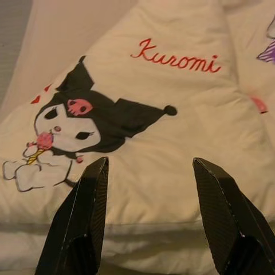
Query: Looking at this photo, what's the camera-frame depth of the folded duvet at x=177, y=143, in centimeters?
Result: Looks like 30.9 centimeters.
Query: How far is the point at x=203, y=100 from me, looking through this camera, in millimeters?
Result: It's 354 millimeters away.
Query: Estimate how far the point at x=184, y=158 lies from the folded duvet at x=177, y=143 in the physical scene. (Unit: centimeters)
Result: That's roughly 2.7 centimeters.
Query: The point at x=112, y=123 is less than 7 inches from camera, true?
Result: no
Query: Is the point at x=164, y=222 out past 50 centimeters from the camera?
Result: no
